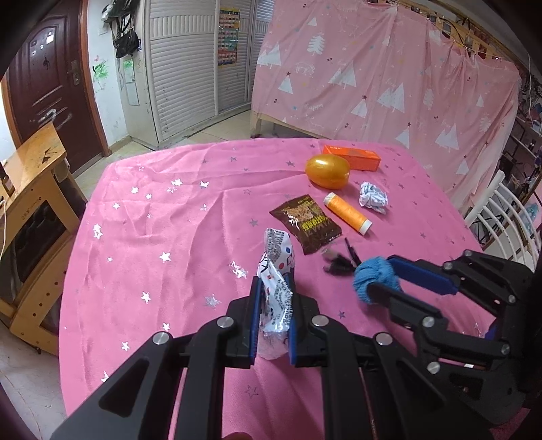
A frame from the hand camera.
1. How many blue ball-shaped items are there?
Just one.
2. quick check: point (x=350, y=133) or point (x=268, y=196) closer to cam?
point (x=268, y=196)
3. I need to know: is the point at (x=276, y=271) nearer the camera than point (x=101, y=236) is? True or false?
true
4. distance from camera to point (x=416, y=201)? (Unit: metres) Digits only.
0.262
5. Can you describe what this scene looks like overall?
A pink cloth with small white stars covers a table in an indoor room, with several small objects resting on it. A black gripper reaches in from the bottom of the view, and another black gripper on the right is by a blue ball-shaped item. Behind the table are a pink curtain with white tree shapes, a pale shuttered cabinet and a dark brown door.
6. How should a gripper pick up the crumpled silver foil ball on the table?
Gently, with a light squeeze so it isn't crushed.
